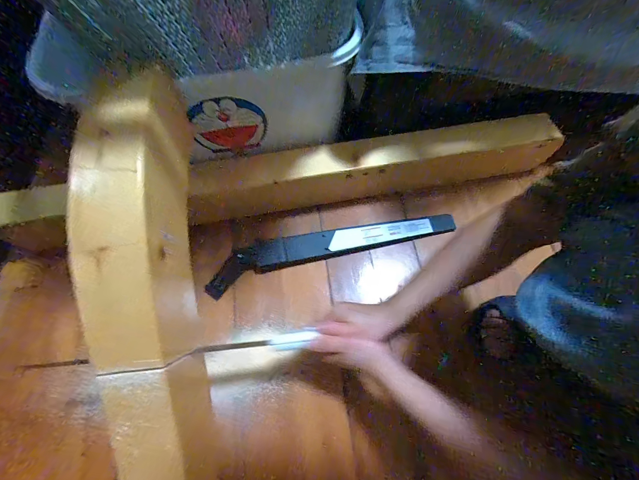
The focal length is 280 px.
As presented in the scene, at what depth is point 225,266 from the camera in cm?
52.9

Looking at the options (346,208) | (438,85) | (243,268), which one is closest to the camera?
(438,85)

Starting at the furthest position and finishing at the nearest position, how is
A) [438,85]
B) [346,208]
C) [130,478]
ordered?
1. [346,208]
2. [438,85]
3. [130,478]

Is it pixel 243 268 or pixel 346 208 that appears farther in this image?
pixel 346 208

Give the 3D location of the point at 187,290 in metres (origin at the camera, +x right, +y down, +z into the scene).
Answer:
(-0.236, 0.090, 0.501)

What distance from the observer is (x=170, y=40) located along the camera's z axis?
0.321 m

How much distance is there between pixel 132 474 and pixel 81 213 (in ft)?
1.086

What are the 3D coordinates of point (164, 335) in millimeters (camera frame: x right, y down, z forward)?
(-258, 160, 468)

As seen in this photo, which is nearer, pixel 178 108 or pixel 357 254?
pixel 178 108

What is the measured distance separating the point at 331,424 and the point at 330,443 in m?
0.024

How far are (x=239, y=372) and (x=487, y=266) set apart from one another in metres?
0.424

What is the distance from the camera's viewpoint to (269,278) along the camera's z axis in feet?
1.804

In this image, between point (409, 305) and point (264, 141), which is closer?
point (409, 305)

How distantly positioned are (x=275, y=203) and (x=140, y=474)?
1.446 feet

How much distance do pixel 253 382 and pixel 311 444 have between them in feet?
0.426

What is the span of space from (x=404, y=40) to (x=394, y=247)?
13.38 inches

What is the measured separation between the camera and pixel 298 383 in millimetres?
473

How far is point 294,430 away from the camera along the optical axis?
441 millimetres

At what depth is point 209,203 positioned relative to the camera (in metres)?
0.510

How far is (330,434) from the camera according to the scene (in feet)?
1.427

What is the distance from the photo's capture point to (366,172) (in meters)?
0.531

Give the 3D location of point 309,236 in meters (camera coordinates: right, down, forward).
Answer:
(-0.019, -0.007, 0.557)

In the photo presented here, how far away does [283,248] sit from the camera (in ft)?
1.805
